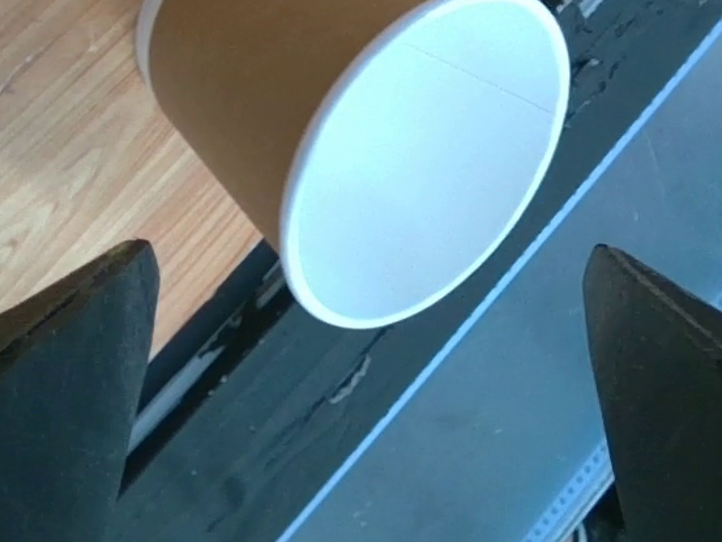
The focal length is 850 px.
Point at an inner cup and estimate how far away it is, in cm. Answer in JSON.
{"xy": [430, 141], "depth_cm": 19.4}
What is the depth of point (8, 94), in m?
0.22
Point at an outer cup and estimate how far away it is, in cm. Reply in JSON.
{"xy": [359, 82], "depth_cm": 16.5}
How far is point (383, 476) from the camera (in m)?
0.46
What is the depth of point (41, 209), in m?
0.24
